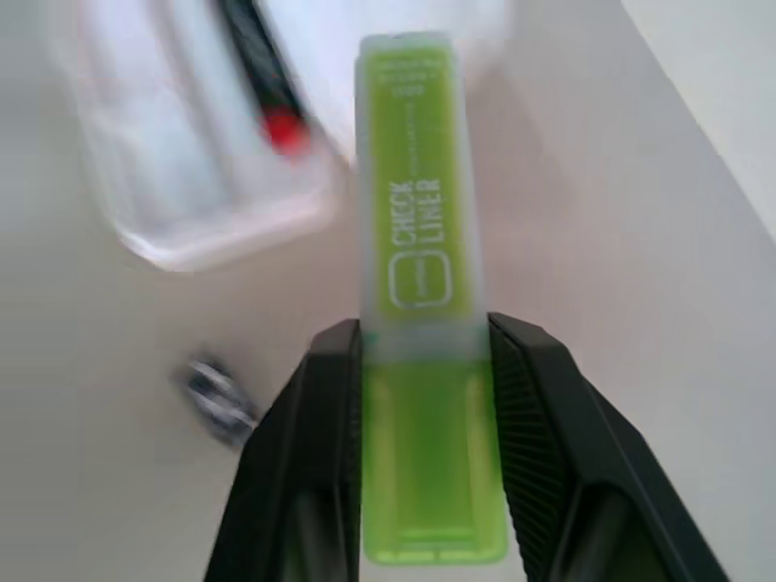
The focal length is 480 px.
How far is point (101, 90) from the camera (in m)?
0.210
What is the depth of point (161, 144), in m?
0.206
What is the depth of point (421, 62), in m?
0.105
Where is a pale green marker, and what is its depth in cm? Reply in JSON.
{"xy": [432, 496], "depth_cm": 8.3}
